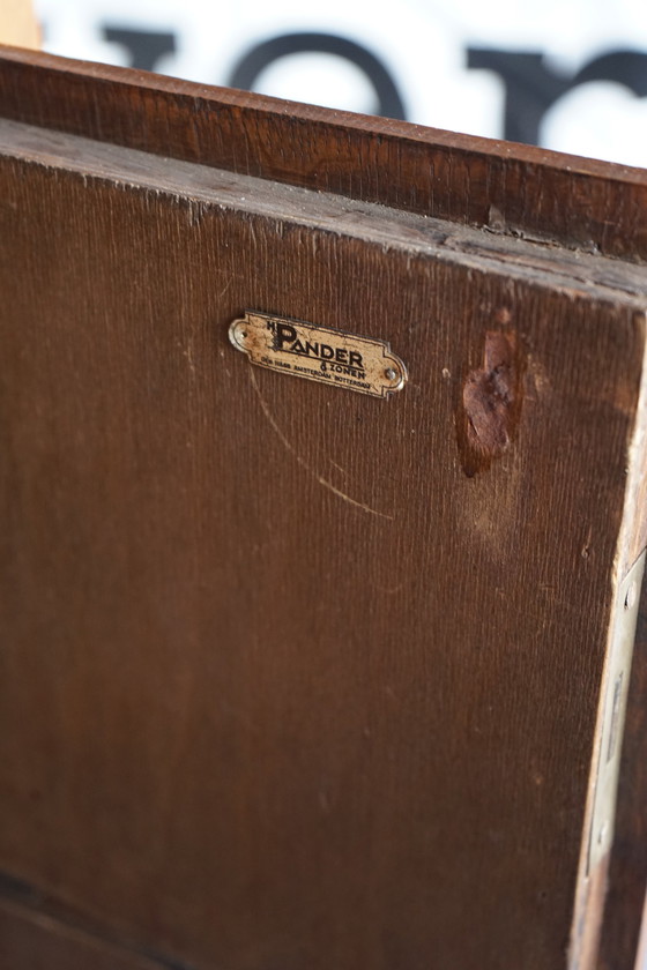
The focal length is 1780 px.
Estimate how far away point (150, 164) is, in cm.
48.9
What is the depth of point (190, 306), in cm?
48.5
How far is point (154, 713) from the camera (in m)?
0.59
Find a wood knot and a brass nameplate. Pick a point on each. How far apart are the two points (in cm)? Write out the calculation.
Wood knot: at (491, 402), depth ≈ 45.3 cm
Brass nameplate: at (319, 352), depth ≈ 46.8 cm
Offset across the image ≈ 4.6 cm
Depth offset = 46.8 − 45.3 = 1.5 cm
Total distance = √(offset across the image² + depth offset²) = √(4.6² + 1.5²) = 4.8 cm
